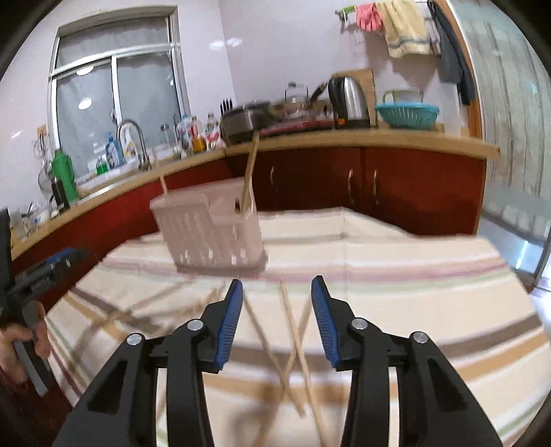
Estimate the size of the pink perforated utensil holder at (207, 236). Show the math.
Actual size ≈ 15.8 cm
Edge pixels: (198, 185), (216, 274)
Size in pixels = √((216 − 198)² + (274 − 185)²) = 91 px
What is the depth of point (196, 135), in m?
1.23
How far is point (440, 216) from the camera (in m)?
0.46
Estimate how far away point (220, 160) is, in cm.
101.2
